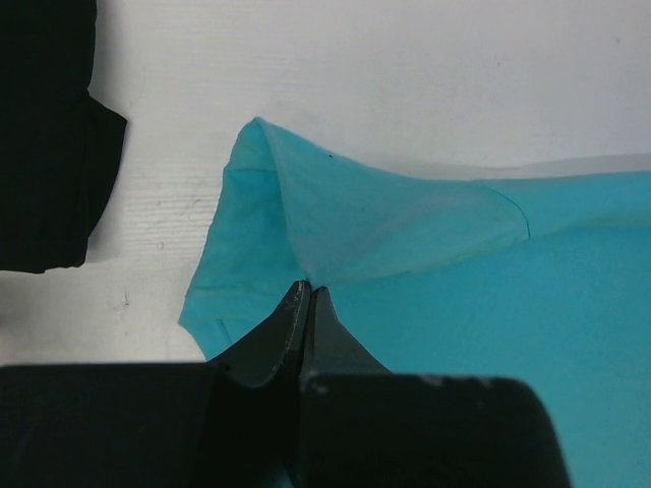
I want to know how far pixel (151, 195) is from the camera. 27.4 centimetres.
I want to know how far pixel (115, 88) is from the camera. 26.6 centimetres.
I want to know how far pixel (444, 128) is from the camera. 29.4 centimetres.
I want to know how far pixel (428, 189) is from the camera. 28.3 centimetres.
